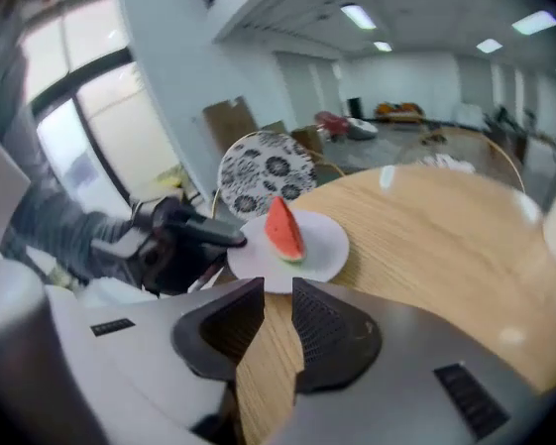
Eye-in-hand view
Which is nearest the camera out of the surface at <315, 123> and the surface at <401, 152>? surface at <401, 152>
Which is nearest the camera out of the surface at <347, 166> and the surface at <253, 167>? surface at <253, 167>
Which is nearest the camera out of the surface at <403, 285> and the surface at <260, 171>? surface at <403, 285>
Between the surface at <401, 152> and the surface at <403, 285>, how far is it? Use feet. Round it. Leave out the unit. 11
20 ft: is the surface at <287, 92> farther than that from the camera? Answer yes or no. No
